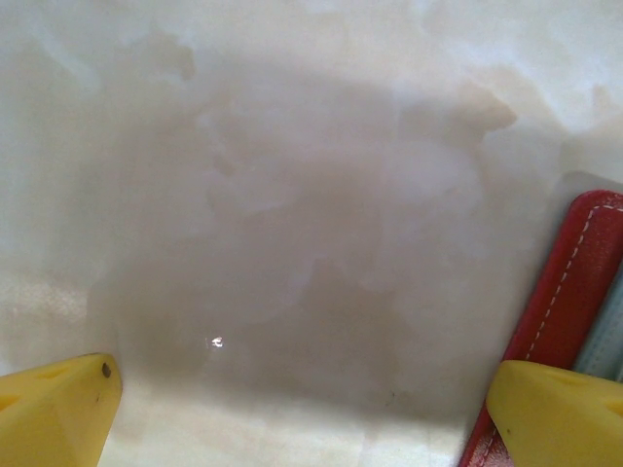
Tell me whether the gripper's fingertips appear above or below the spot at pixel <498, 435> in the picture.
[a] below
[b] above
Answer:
[b] above
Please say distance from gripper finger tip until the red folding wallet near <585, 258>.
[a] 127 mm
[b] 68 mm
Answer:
[b] 68 mm
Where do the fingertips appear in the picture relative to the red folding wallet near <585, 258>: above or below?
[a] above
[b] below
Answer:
[b] below
